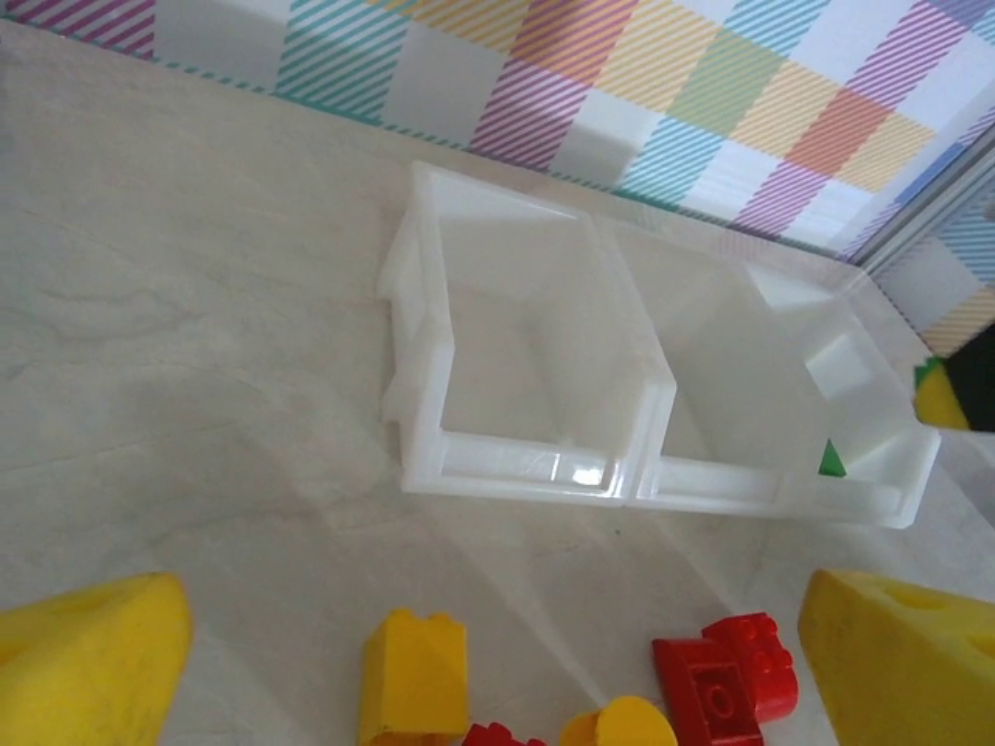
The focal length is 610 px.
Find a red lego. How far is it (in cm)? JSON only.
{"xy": [722, 686], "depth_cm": 28.5}
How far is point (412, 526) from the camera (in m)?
0.29
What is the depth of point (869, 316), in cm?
70.6
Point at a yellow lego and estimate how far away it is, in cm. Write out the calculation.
Position in the image: (412, 675)
Edges: (363, 677), (467, 677)
Size in the image = 467 − 363 = 104 px
Physical size ≈ 4.0 cm
Distance from the camera = focal length × physical size ÷ size in the image = 610 × 4.0 ÷ 104 = 23.5 cm
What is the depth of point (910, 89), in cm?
64.0
